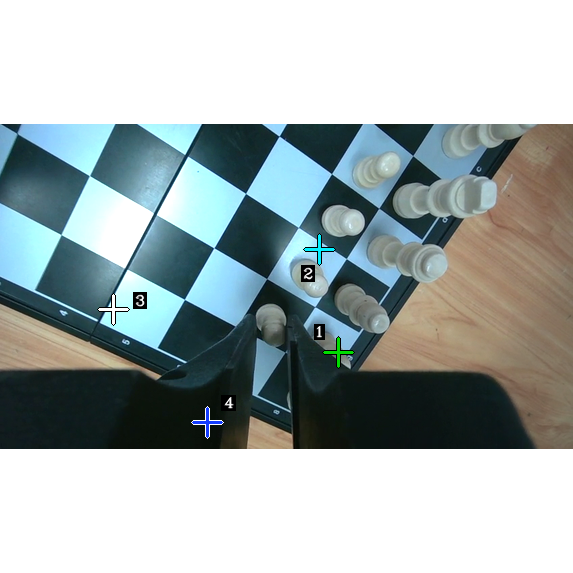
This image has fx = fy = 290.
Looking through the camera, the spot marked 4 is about 6 cm away.
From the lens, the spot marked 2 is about 15 cm away.
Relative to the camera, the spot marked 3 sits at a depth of 15 cm.
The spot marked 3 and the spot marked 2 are 11 cm apart.
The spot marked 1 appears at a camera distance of 14 cm.
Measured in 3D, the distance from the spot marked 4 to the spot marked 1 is 9 cm.
